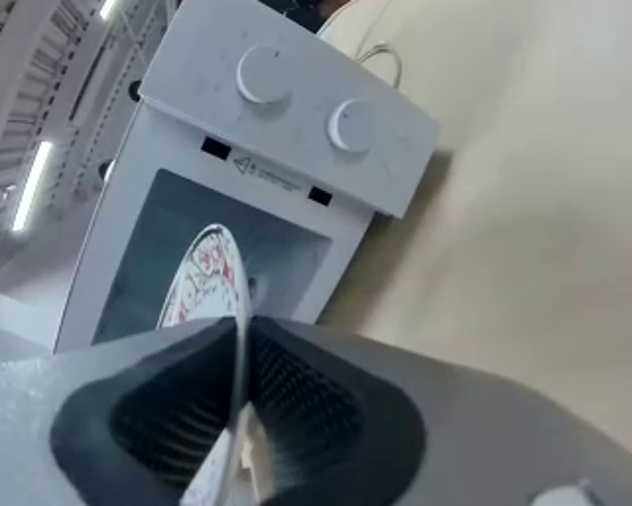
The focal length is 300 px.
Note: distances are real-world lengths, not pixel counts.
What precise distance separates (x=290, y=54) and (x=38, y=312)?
3894mm

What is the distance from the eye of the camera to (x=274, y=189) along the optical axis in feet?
0.763

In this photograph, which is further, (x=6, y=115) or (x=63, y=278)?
(x=63, y=278)

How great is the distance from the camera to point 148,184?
19.4 centimetres

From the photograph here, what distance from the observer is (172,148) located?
186mm

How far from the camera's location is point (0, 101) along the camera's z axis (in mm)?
1439

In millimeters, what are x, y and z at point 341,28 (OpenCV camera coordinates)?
(81, -488, 550)

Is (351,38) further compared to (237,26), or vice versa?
(351,38)

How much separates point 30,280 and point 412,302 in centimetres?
462.4

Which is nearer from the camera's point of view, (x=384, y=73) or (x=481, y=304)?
(x=481, y=304)

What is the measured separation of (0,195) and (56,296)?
1562 millimetres

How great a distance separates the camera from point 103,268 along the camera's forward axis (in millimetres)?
208

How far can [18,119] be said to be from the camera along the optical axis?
2165 millimetres

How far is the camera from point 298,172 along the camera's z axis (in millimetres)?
215

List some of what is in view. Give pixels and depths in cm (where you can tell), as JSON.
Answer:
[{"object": "plate", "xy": [205, 270]}, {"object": "microwave", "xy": [288, 121], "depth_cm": 18.9}]

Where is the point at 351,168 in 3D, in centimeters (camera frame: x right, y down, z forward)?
(2.9, -6.4, 22.5)

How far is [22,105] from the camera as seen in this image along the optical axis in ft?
6.911

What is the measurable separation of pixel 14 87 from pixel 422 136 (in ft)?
10.579
